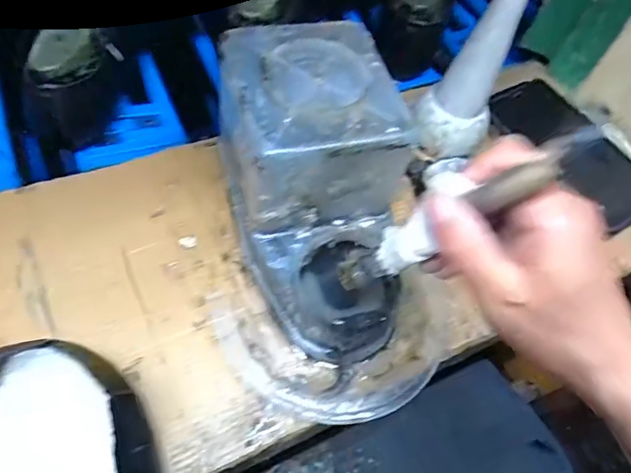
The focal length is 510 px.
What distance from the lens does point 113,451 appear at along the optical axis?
21.5 cm

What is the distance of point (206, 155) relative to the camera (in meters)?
0.41

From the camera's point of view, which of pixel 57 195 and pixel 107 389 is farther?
pixel 57 195

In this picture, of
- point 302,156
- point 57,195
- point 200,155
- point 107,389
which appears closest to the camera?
point 107,389

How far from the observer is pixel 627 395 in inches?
8.54

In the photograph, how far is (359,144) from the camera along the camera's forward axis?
28.6cm

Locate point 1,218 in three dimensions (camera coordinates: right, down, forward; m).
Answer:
(-0.218, -0.012, 0.352)

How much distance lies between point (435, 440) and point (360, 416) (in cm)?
18.7

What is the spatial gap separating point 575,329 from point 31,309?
0.31 meters

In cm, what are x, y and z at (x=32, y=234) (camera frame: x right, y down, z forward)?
(-19.5, -0.1, 35.0)

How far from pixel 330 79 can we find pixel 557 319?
0.610 ft

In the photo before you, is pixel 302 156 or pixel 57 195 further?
pixel 57 195

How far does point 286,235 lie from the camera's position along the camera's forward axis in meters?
0.34

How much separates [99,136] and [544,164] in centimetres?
36.8

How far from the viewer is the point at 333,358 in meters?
0.32

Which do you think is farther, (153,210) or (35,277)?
(153,210)

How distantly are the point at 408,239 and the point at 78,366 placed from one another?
0.594 ft

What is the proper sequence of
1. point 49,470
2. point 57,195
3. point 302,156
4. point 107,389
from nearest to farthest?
point 49,470 → point 107,389 → point 302,156 → point 57,195

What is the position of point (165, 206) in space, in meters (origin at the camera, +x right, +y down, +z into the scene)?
(-0.111, -0.022, 0.376)

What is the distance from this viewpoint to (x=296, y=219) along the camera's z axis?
329 millimetres

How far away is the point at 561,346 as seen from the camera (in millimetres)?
218

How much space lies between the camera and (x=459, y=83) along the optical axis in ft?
1.30

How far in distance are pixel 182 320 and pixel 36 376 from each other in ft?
0.32
